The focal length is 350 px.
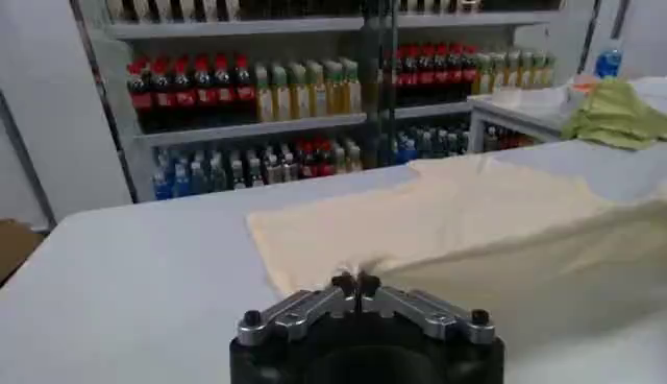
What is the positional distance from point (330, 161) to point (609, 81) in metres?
0.957

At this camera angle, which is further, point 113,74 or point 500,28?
point 500,28

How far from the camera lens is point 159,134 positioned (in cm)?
124.3

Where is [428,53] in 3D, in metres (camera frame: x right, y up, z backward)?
(0.399, 0.606, -1.456)

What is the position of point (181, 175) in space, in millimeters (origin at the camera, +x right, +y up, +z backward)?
(-594, 81, -1332)

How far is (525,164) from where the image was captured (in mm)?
708

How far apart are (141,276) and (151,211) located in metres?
0.180

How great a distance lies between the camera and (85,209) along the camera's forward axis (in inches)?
73.17

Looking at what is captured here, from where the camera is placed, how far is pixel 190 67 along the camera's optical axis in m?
1.268

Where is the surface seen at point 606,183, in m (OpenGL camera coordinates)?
(0.493, 0.025, -0.620)

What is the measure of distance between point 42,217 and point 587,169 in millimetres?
2350

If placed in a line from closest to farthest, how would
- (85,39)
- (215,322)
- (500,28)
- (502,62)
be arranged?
(215,322)
(85,39)
(502,62)
(500,28)

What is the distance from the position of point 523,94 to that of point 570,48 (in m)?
0.503

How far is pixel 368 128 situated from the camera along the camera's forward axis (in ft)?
4.758

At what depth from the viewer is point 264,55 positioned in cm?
155.3

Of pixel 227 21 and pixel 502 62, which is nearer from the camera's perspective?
pixel 227 21

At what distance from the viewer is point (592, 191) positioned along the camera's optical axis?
0.591 m

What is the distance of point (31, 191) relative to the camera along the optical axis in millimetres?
1751

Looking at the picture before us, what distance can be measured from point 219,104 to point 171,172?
0.337 meters

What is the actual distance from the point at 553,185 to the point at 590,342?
0.373 m

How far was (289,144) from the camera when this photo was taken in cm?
154.3

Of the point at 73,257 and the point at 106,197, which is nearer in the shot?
the point at 73,257

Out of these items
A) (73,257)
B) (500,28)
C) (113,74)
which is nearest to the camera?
(73,257)
